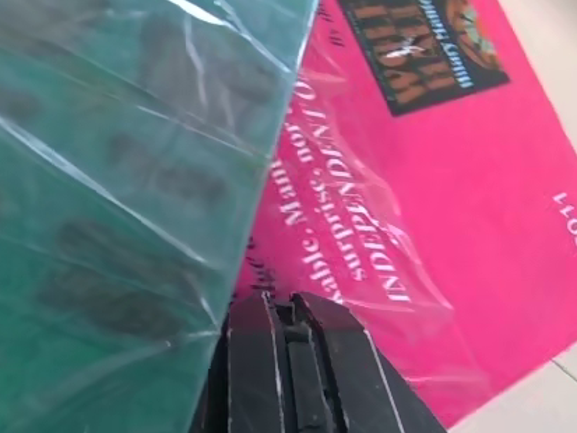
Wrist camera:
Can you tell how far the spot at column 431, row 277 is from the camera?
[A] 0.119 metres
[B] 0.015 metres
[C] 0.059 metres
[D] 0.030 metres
[A]
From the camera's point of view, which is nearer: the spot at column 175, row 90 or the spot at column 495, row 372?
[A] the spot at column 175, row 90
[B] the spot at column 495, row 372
[A]
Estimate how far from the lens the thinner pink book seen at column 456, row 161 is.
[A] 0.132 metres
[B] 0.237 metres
[A]
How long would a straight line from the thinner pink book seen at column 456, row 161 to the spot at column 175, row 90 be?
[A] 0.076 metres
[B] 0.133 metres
[A]
